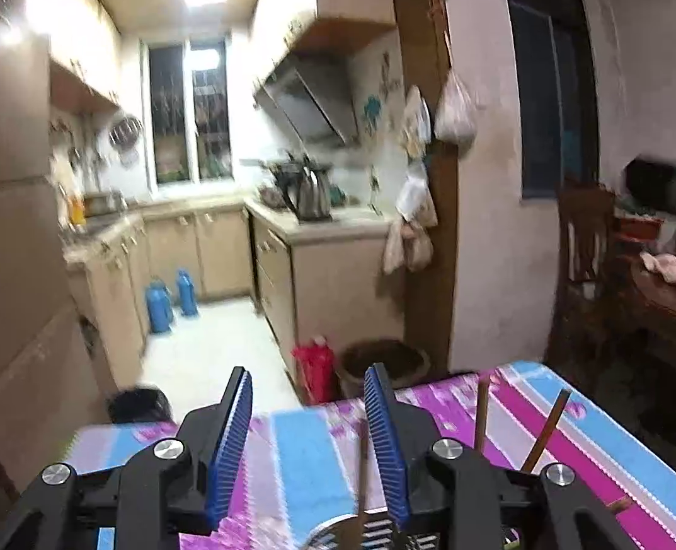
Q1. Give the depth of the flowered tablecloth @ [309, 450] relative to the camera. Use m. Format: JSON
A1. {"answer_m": 0.46}

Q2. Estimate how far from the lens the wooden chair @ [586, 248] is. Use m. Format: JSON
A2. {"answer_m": 1.66}

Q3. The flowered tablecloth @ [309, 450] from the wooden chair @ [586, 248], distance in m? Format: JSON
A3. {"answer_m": 1.80}

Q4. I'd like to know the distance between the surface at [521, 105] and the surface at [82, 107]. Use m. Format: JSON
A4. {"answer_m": 2.82}

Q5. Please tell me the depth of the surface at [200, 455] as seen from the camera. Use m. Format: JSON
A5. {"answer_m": 0.07}

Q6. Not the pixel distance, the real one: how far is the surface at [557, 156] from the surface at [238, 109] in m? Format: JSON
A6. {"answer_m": 2.58}

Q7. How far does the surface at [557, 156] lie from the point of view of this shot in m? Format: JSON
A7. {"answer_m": 1.65}

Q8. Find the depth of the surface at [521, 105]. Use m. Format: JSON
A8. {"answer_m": 1.45}

